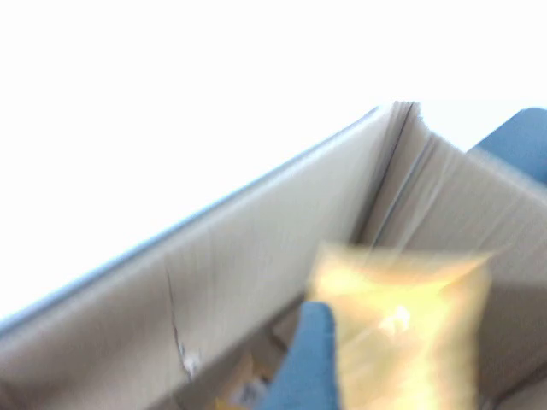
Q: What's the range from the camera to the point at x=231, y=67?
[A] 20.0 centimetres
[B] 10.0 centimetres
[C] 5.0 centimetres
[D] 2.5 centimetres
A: [A]
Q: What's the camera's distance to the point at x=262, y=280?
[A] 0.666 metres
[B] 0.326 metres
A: [B]
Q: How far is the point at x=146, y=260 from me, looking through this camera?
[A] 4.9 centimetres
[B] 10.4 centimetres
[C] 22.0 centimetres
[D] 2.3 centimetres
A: [C]
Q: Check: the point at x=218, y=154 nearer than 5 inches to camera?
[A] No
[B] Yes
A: [A]
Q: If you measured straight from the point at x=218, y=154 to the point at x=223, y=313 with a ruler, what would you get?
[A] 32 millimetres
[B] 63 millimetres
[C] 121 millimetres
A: [C]
